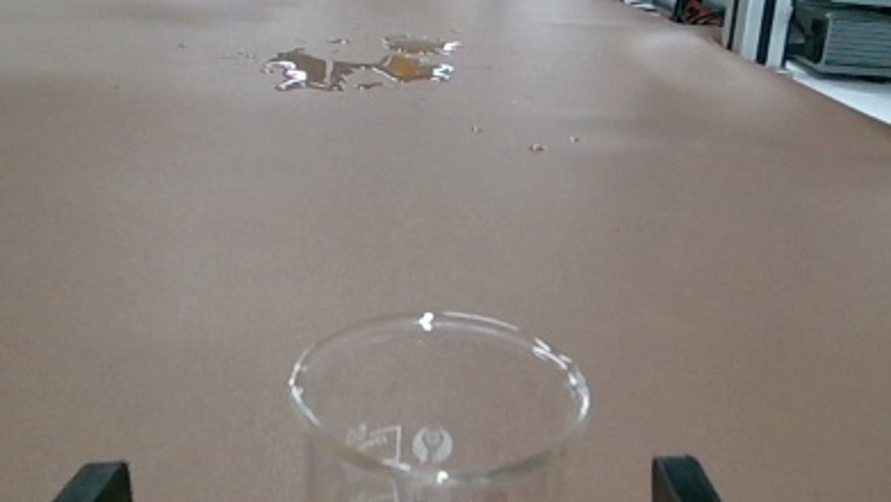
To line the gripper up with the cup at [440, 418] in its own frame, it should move 8 millimeters to the right and 23 millimeters down.
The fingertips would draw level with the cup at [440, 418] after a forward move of 76 millimeters.
